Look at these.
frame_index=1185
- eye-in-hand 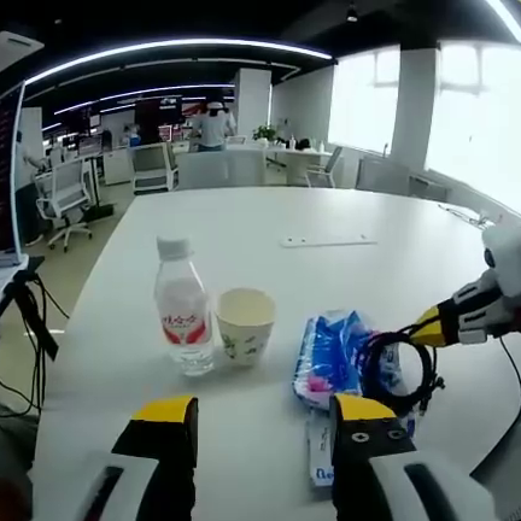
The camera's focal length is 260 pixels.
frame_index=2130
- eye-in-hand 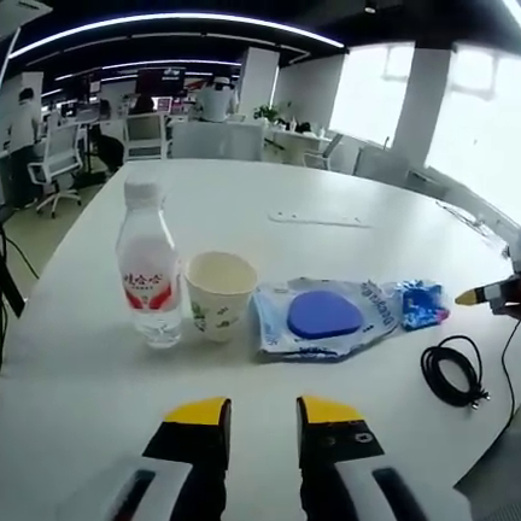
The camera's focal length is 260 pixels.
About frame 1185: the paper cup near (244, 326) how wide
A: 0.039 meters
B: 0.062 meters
B
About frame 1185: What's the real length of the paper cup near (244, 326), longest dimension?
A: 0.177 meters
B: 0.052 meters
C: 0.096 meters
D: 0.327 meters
C
